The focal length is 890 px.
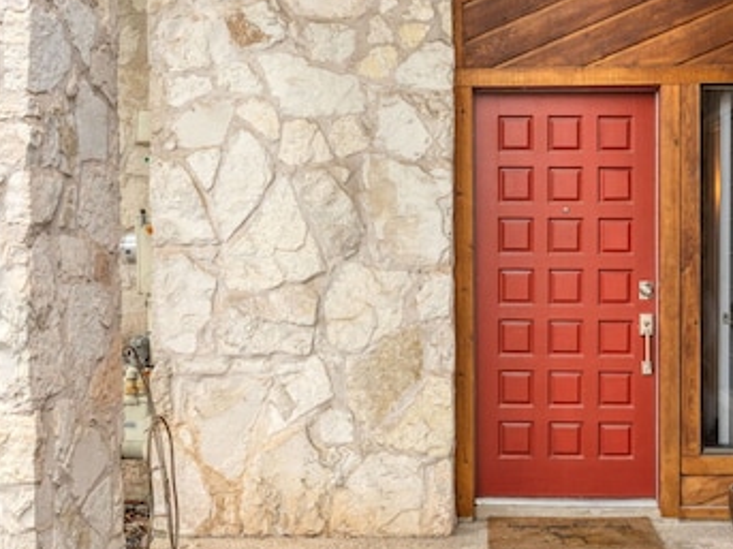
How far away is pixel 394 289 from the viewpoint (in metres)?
4.12

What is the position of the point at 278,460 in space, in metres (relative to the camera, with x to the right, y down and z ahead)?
(-0.39, 0.86, 4.20)

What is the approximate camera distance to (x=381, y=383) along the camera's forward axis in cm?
414

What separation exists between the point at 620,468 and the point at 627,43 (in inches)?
81.4

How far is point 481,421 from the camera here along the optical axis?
14.3 ft

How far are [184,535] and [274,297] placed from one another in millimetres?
1163

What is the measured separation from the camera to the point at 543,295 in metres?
4.29

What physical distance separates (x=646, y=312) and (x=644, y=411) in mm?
485

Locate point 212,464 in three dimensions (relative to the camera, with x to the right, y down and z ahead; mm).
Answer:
(-699, 877, 4235)

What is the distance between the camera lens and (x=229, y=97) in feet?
13.7

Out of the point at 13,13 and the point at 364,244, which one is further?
the point at 364,244

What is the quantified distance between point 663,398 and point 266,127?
2.28 metres

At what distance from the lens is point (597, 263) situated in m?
4.25

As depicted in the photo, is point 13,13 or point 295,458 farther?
point 295,458

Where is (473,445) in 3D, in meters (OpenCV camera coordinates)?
(0.52, 0.83, 4.31)

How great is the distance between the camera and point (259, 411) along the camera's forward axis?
4.21 metres

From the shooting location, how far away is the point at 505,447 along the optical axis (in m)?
4.35

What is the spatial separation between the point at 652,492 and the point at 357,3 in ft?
9.02

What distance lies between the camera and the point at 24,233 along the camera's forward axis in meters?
2.19

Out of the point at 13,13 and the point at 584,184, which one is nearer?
the point at 13,13

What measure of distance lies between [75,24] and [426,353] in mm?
2222
